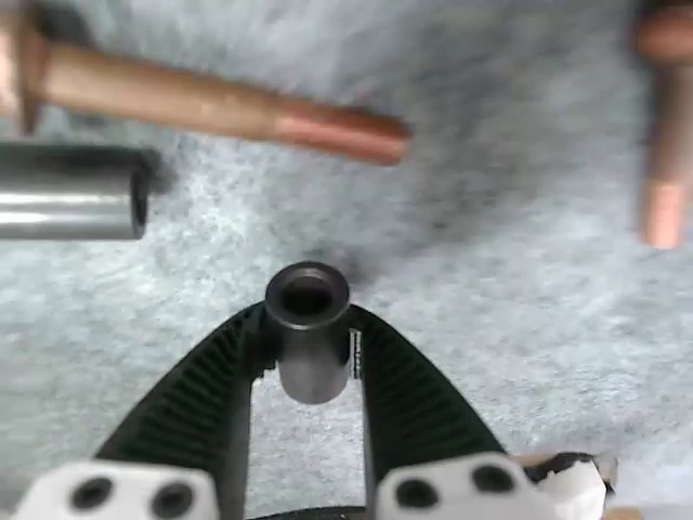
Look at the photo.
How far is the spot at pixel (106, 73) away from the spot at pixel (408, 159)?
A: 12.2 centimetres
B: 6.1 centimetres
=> B
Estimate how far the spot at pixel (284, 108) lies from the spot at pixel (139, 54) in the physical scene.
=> 2.6 centimetres
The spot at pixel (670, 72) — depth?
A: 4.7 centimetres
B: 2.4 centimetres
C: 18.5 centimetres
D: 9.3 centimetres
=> D
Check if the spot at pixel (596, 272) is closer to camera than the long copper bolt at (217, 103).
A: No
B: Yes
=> A
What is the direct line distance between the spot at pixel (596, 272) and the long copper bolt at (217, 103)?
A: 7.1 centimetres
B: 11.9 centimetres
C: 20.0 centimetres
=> B
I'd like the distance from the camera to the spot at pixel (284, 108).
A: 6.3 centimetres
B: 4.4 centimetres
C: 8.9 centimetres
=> C
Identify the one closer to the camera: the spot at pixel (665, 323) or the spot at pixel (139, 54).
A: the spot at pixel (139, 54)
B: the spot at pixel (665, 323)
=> A
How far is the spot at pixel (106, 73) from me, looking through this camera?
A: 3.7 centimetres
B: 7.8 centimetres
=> B
